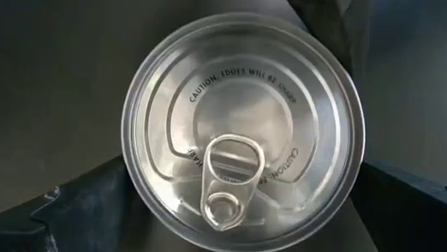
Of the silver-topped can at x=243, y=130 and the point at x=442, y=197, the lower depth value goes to the point at x=442, y=197.
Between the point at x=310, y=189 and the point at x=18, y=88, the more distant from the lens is the point at x=18, y=88.
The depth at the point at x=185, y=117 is 10 cm.
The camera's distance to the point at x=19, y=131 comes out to 13 cm.
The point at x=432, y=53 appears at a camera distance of 15 cm.
